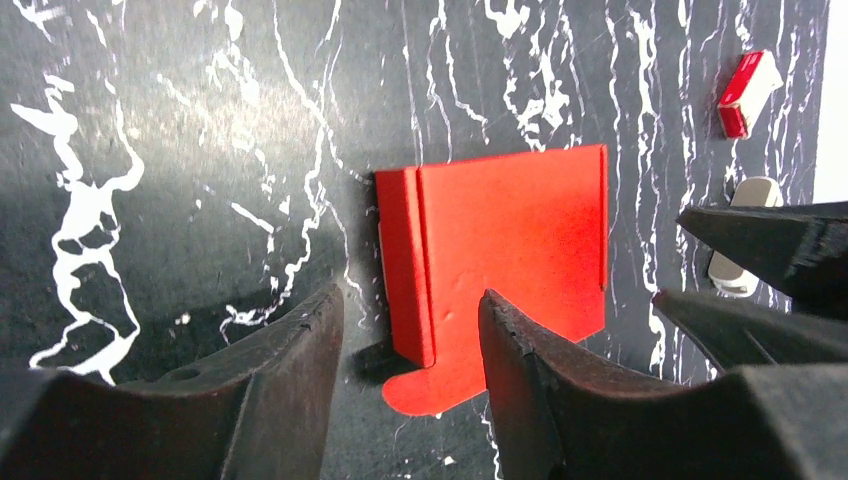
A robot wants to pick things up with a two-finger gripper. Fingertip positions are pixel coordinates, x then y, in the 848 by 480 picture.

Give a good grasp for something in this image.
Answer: [[478, 136], [491, 317]]

